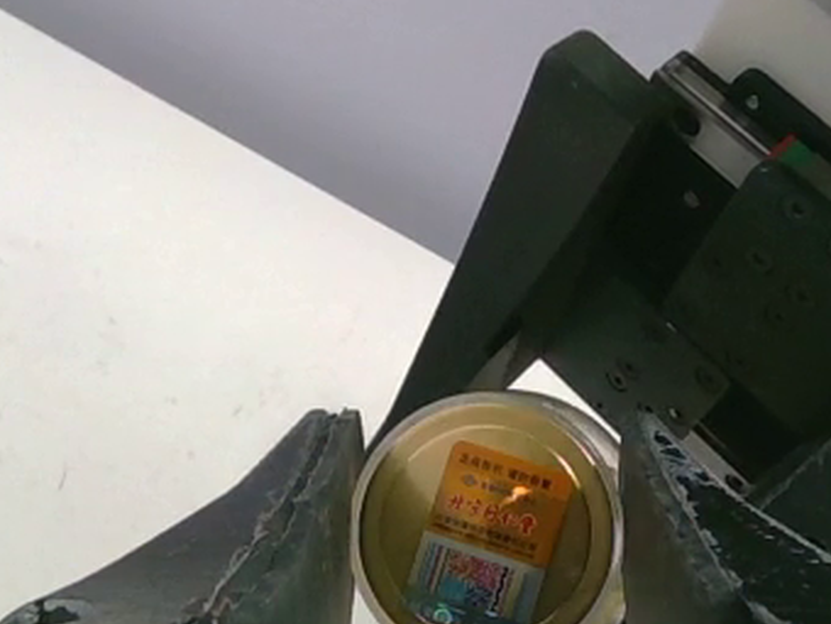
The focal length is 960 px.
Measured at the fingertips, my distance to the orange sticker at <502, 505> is 2.1 cm.
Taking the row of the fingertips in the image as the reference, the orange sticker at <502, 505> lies below it.
